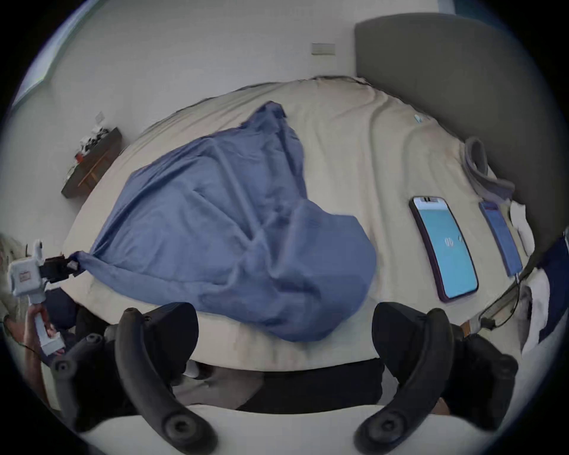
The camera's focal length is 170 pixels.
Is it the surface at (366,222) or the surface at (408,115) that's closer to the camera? The surface at (366,222)
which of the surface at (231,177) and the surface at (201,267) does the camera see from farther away The surface at (231,177)
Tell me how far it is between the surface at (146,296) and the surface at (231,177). 0.254 meters
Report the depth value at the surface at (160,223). 0.263 meters
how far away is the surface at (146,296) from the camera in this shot 0.188 meters
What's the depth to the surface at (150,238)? 0.247 meters
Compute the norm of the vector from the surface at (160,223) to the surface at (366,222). 0.346 meters
